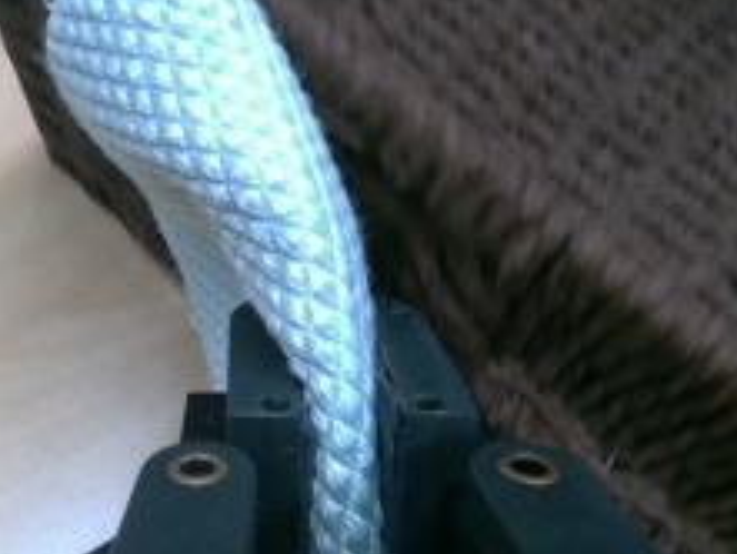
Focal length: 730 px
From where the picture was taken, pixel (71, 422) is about 7.0 in away.
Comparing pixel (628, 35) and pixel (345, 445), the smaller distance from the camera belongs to pixel (345, 445).
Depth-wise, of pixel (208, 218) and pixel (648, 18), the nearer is pixel (208, 218).
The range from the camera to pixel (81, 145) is 7.5 in.
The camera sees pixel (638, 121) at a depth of 9.9 in.
